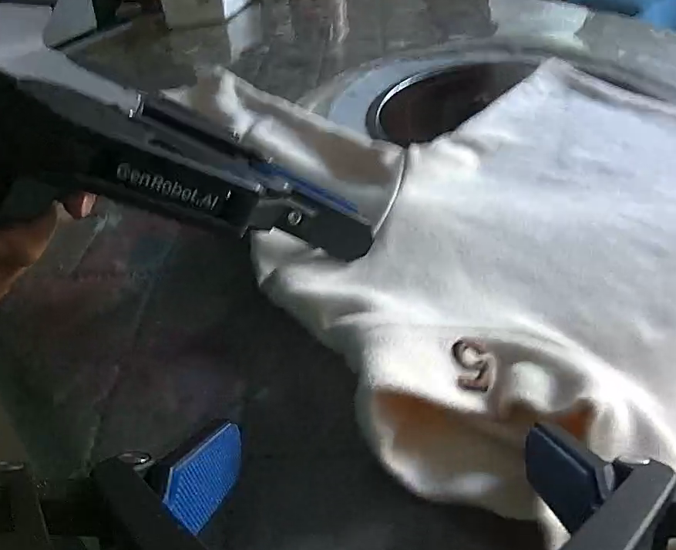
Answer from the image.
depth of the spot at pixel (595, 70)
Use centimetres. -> approx. 43.7 centimetres
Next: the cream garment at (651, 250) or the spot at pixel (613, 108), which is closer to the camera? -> the cream garment at (651, 250)
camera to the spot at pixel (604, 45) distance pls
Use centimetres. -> approx. 49.3 centimetres
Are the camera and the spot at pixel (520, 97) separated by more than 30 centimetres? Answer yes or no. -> yes
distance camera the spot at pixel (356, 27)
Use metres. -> approx. 0.568 metres
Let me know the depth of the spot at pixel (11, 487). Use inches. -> approx. 3.0 inches
